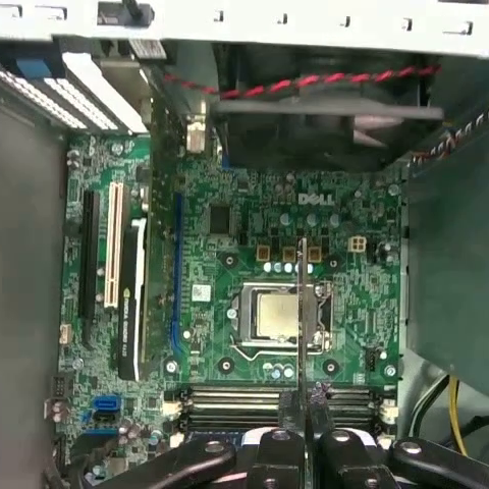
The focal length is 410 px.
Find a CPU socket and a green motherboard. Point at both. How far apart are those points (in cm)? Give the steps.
CPU socket: at (266, 306), depth ≈ 28.7 cm
Green motherboard: at (180, 279), depth ≈ 29.1 cm
Offset across the image ≈ 6.4 cm
Depth offset = 29.1 - 28.7 = 0.4 cm
Straight-line distance = √(offset across the image² + depth offset²) = √(6.4² + 0.4²) = 6.4 cm
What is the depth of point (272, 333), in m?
0.287
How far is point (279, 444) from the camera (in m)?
0.106
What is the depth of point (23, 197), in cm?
24.8
